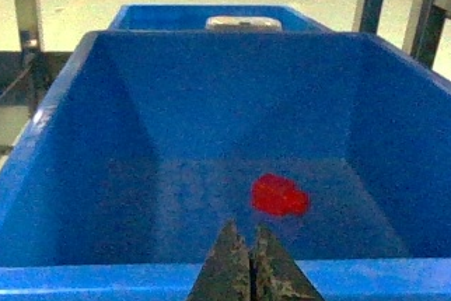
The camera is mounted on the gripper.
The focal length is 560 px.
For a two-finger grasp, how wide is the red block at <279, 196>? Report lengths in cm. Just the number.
6.4

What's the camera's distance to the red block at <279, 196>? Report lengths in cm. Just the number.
60.8

